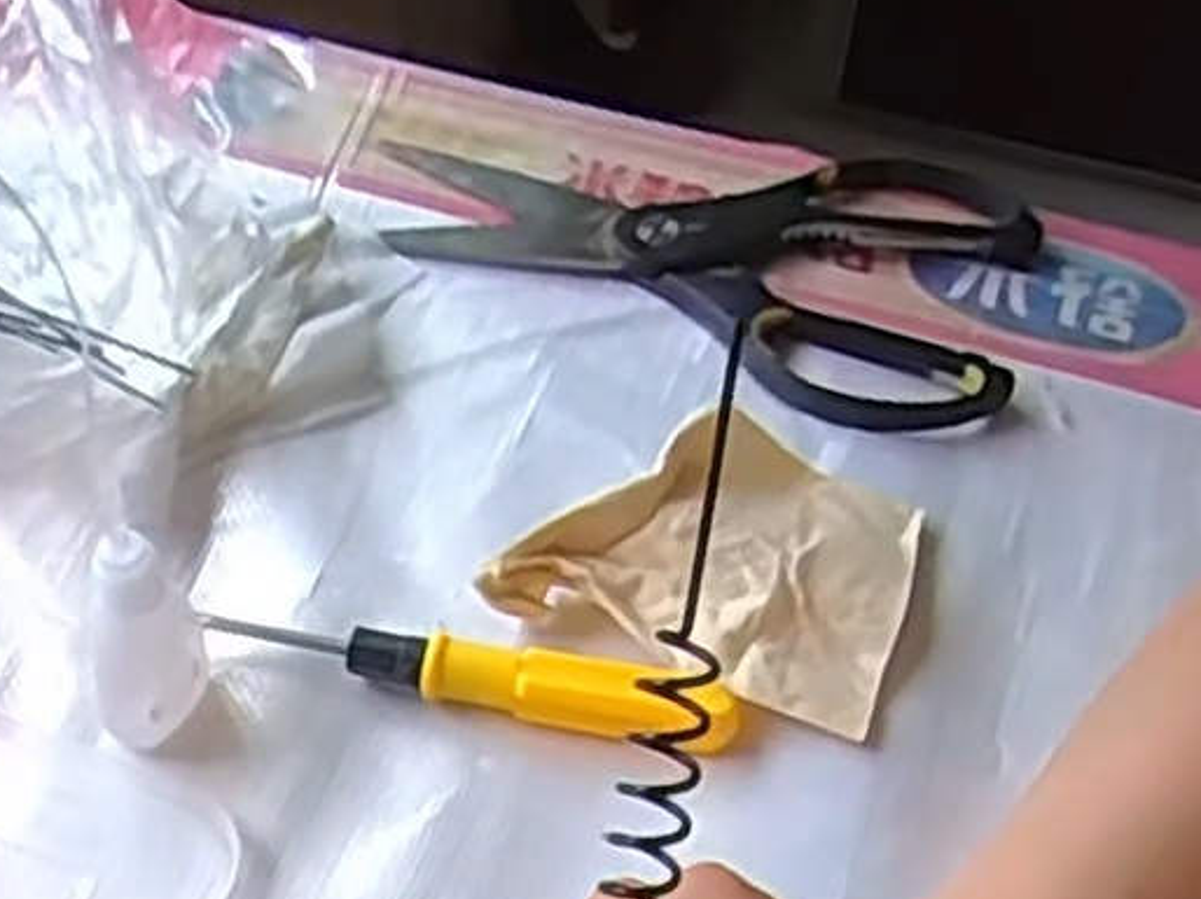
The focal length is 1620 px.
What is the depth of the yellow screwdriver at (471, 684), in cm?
42.3
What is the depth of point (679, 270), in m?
0.520
